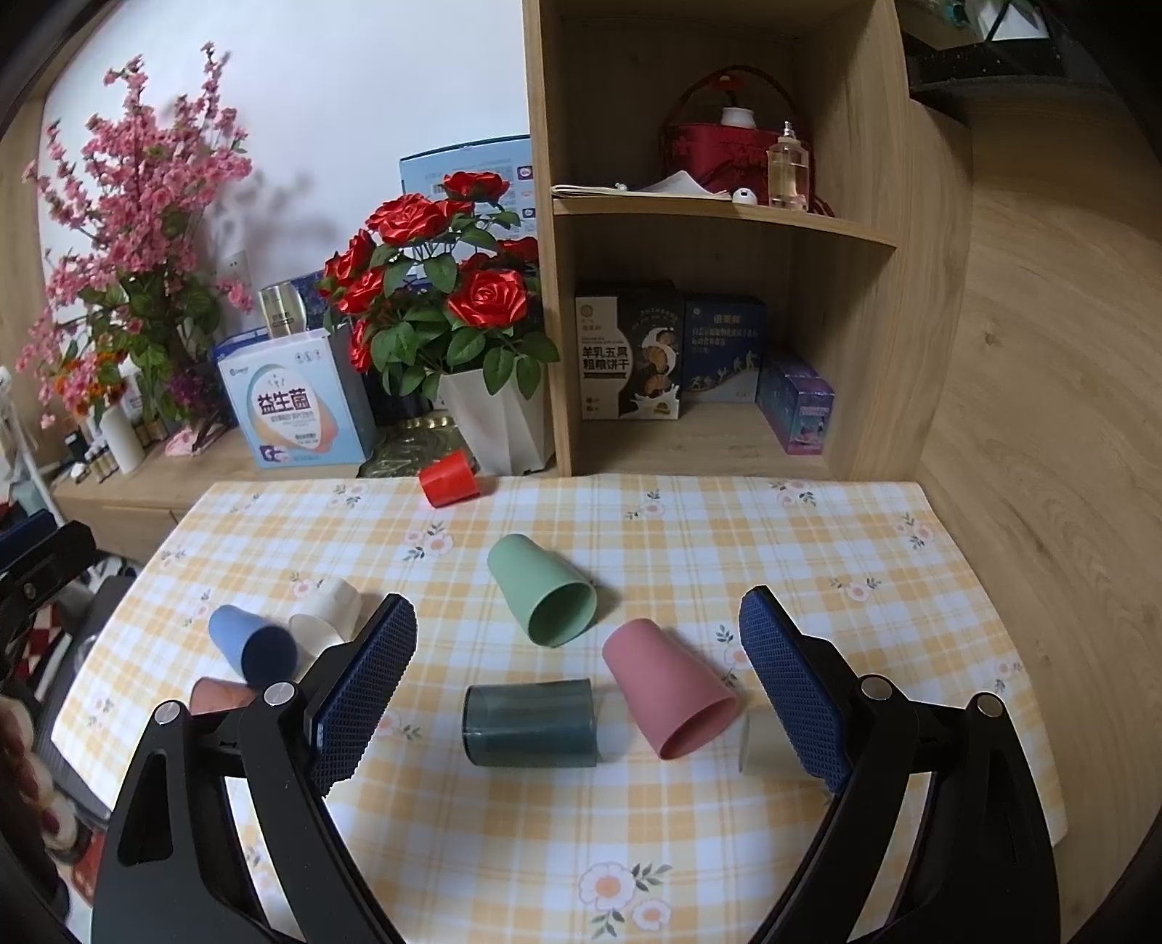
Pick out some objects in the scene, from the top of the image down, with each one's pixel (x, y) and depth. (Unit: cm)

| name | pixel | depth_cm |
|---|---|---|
| glass perfume bottle | [788, 161] | 40.4 |
| light blue box | [424, 173] | 60.3 |
| red rose bouquet | [428, 290] | 46.0 |
| light blue box | [296, 399] | 64.5 |
| white flower pot | [508, 433] | 58.7 |
| red cup | [451, 479] | 54.5 |
| light green cup | [553, 604] | 41.7 |
| white cup | [327, 617] | 35.0 |
| blue cup | [262, 652] | 33.2 |
| pink cup | [676, 701] | 27.0 |
| dark green cup | [552, 724] | 26.6 |
| beige cup | [767, 751] | 24.5 |

